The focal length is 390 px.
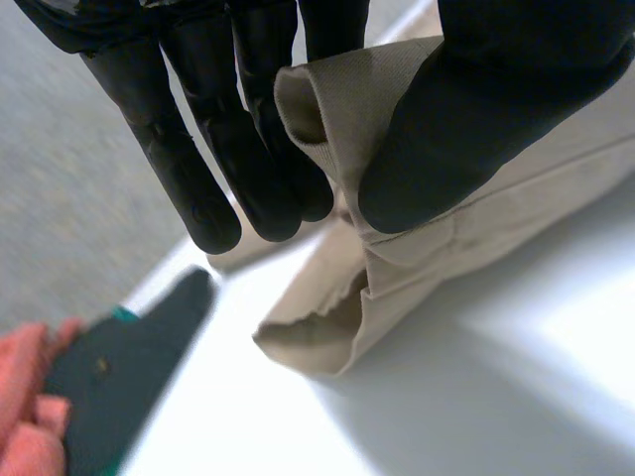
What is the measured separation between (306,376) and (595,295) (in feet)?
0.54

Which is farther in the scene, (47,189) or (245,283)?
(47,189)

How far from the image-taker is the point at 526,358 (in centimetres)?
17.3

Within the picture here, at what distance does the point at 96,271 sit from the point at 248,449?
52.4 centimetres

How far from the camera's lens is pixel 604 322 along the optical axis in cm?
16.4

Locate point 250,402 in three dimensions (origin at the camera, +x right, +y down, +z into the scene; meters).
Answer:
(-0.046, 0.110, 0.266)

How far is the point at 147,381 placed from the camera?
0.33 metres

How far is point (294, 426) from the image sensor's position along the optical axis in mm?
230

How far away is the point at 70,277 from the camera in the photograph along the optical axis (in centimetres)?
62.7

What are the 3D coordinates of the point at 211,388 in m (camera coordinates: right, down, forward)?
(-0.084, 0.116, 0.305)

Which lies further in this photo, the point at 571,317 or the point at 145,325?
the point at 145,325

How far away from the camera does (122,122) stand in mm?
617

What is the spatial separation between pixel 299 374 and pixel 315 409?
3.0cm

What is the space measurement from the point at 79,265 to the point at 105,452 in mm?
416

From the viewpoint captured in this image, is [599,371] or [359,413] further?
[359,413]

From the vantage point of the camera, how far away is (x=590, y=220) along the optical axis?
0.658 ft

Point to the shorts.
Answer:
[397,249]

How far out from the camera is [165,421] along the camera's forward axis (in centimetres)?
30.9
